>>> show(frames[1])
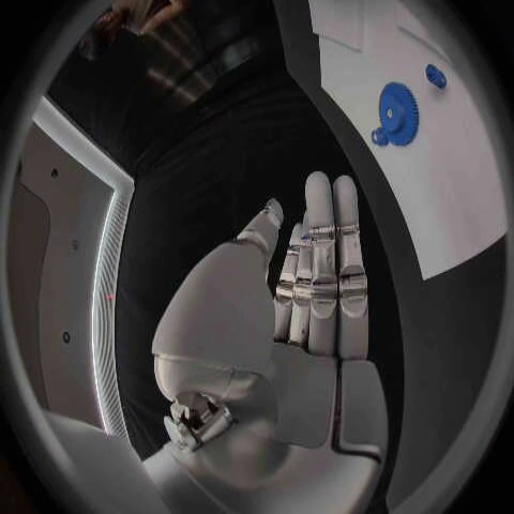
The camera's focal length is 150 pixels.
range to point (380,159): 16.1 cm
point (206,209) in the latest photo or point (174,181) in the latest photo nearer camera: point (206,209) in the latest photo
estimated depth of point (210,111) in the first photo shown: 105.4 cm
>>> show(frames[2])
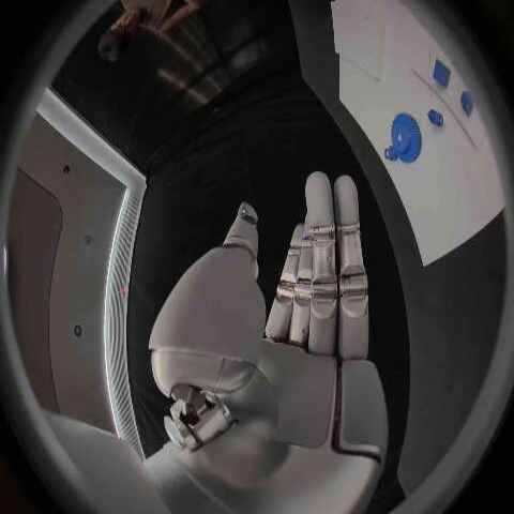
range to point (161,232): 107.7 cm
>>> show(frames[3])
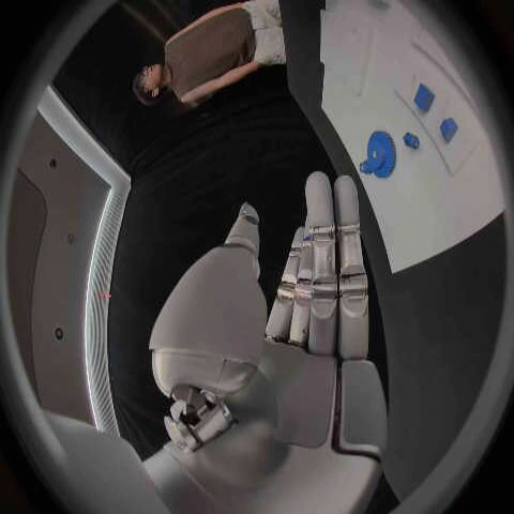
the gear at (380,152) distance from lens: 13.2 cm
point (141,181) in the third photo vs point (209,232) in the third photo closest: point (209,232) in the third photo
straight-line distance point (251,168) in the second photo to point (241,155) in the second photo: 16.1 cm
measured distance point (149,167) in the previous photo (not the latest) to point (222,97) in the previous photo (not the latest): 112.5 cm
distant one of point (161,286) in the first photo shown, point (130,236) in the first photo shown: point (130,236) in the first photo shown
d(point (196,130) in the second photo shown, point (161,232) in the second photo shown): 89.6 cm
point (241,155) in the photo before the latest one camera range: 95.7 cm
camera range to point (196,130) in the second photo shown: 119.9 cm
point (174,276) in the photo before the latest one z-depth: 92.8 cm
